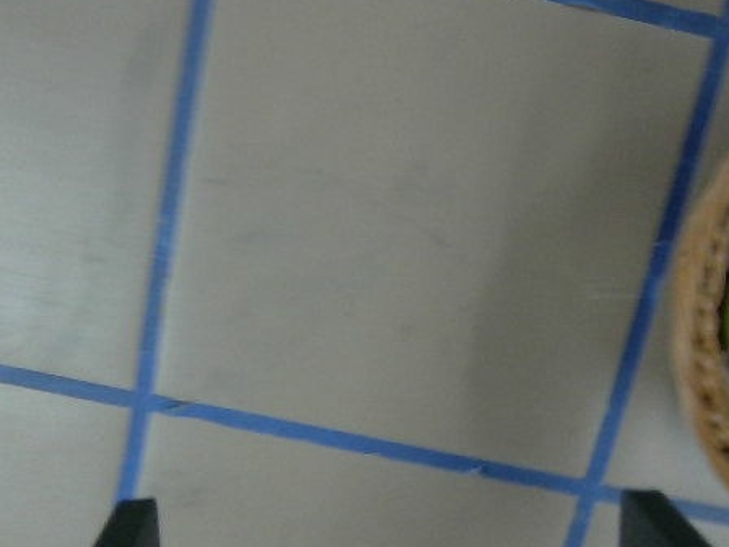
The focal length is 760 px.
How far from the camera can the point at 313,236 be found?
36.4 centimetres

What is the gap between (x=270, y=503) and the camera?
15.80 inches

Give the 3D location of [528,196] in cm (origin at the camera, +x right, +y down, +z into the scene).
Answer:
(7.8, -3.7, 36.4)

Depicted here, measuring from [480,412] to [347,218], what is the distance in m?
0.12

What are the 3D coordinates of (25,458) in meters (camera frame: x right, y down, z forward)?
(-0.175, 0.096, 0.388)

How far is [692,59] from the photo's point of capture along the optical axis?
1.151 feet

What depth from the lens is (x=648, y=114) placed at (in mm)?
357

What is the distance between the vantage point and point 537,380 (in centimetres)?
39.0

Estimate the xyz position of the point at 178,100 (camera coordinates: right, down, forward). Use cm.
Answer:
(-8.6, -8.0, 34.3)

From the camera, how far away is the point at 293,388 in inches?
15.14

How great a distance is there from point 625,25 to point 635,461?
8.65 inches

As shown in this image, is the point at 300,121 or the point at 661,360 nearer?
the point at 300,121

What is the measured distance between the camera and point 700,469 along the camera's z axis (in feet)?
1.33

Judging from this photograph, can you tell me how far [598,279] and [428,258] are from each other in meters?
0.08

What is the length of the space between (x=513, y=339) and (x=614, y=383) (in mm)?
57

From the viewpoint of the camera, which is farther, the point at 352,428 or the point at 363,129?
the point at 352,428

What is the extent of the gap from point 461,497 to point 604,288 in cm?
13.1

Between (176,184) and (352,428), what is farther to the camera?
(352,428)

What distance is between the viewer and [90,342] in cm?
37.3

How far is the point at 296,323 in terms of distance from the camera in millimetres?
375

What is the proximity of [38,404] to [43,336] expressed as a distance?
0.122 ft
